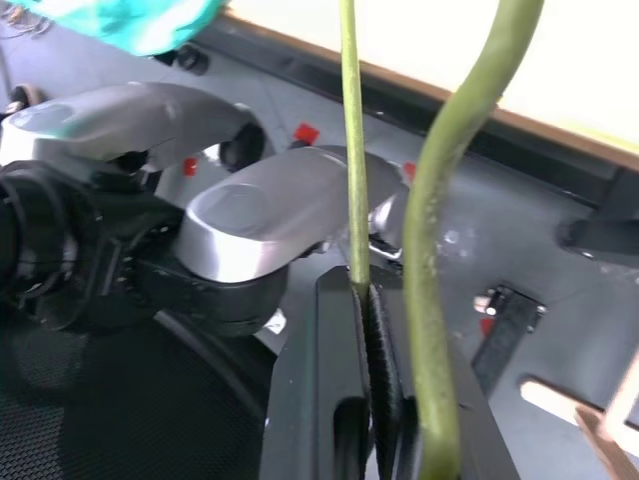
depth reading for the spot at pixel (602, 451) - 25.4in.
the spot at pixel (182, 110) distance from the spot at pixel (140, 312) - 10.5in.
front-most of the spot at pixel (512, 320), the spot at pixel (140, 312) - The spot at pixel (140, 312).
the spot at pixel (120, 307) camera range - 11.8in.
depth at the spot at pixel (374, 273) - 3.4in.
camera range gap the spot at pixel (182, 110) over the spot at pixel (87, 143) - 4.1in.
